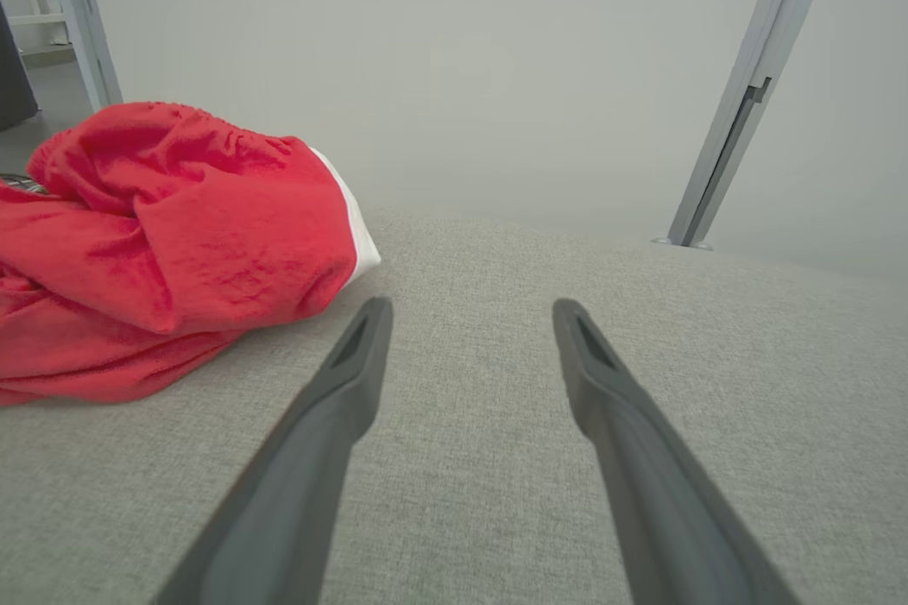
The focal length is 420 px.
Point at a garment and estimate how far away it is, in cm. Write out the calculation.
Position in the image: (141, 242)
Endpoints: (64, 131), (183, 376)
Apparent size = √((183 - 64)² + (376 - 131)²) = 272 px
Actual size ≈ 13.0 cm
Depth = focal length · actual size / apparent size = 420 · 13.0 / 272 = 20.1 cm
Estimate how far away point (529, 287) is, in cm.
31.0
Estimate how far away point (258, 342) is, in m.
0.238
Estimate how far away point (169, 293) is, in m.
0.189
